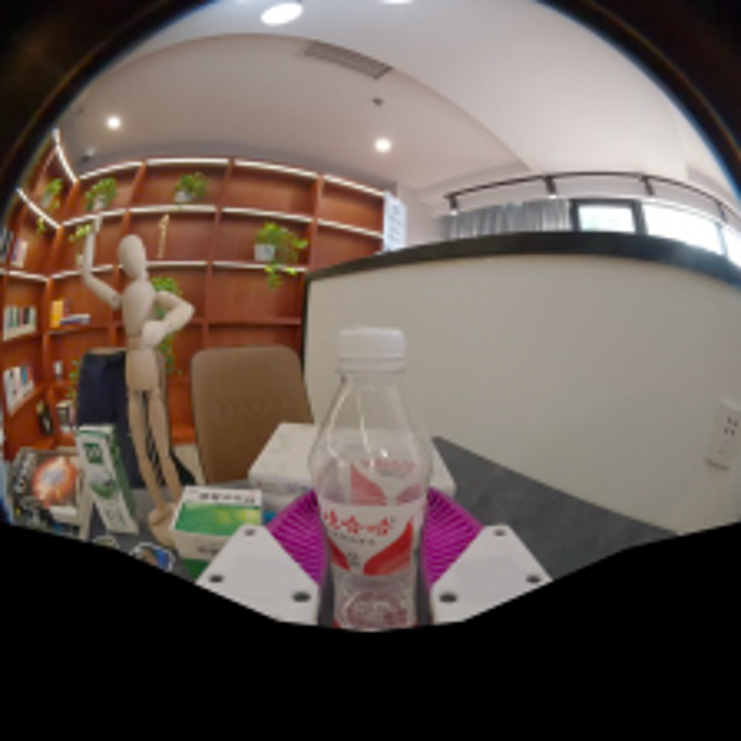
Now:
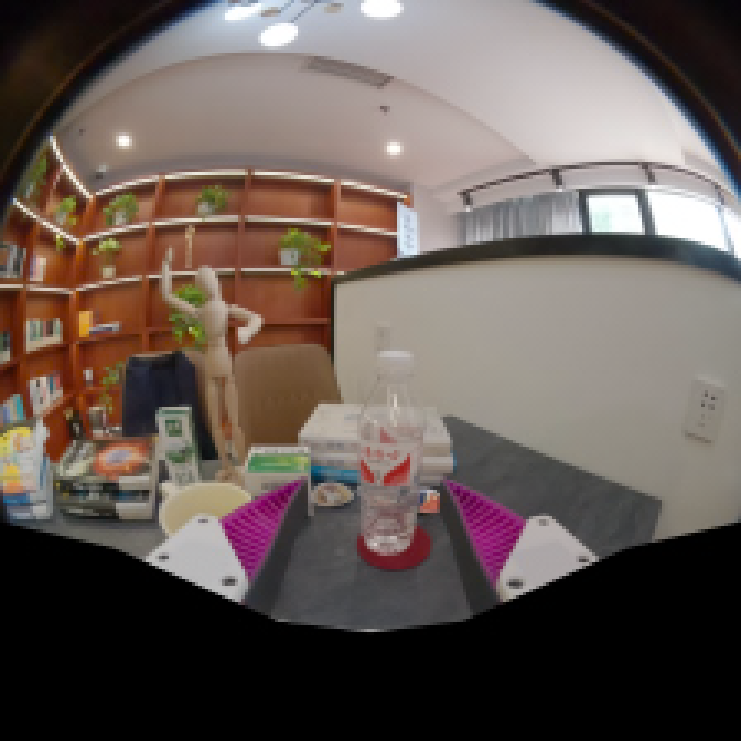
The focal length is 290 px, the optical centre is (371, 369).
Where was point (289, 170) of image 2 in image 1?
[272, 161]
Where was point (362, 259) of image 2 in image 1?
[340, 259]
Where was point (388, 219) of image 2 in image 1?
[371, 219]
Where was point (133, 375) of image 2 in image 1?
[88, 374]
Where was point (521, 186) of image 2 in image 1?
[511, 192]
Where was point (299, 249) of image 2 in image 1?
[275, 245]
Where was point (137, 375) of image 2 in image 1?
[91, 374]
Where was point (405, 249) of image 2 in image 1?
[389, 243]
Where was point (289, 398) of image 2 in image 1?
[252, 407]
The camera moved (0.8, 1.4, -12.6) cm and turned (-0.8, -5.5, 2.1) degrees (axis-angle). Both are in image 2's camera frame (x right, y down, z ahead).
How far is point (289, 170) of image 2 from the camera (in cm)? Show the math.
Same point in image 1: (272, 161)
Lens distortion: too large to triangulate
Depth ≈ 195.0 cm
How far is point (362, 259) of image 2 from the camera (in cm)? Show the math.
Same point in image 1: (340, 259)
Lens distortion: small
Without the rotation = (340, 259) rotated by (0.8, 5.5, -2.1) degrees = (364, 256)
Disparity in y = 256 - 259 = -3 px, too small to triangulate
Depth ≈ 260.8 cm
